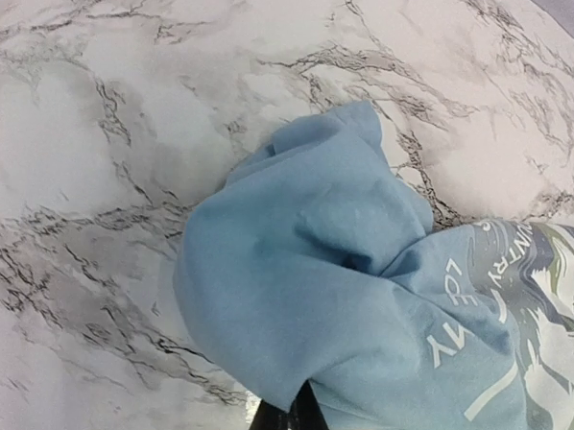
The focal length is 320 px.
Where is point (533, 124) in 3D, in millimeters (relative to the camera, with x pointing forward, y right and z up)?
(217, 212, 79)

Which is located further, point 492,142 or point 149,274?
point 492,142

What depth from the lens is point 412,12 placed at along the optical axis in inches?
7.62

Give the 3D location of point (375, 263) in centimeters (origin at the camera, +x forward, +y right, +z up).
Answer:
(14.3, 4.1, -2.2)

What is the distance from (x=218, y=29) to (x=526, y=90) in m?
0.257

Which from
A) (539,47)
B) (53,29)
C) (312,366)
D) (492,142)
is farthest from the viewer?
(539,47)

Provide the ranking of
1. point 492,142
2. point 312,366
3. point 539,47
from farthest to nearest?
point 539,47
point 492,142
point 312,366

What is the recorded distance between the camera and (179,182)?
15.5 cm

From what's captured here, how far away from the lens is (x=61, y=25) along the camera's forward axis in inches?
5.57

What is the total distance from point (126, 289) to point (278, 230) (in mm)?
85

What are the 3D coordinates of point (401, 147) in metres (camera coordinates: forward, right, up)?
(0.183, 0.068, 0.041)

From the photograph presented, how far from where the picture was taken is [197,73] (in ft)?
0.522

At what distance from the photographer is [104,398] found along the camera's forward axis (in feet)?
0.454

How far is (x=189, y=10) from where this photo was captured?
0.159m

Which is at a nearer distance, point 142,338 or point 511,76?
point 142,338

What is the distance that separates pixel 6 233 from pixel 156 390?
4.72 inches

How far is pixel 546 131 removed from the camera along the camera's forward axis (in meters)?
0.222

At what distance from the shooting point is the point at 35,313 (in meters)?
0.133

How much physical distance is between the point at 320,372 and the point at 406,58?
195mm

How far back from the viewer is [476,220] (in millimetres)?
193

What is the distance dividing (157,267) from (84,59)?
0.410 ft

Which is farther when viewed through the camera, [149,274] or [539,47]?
[539,47]

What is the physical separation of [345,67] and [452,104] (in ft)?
0.269
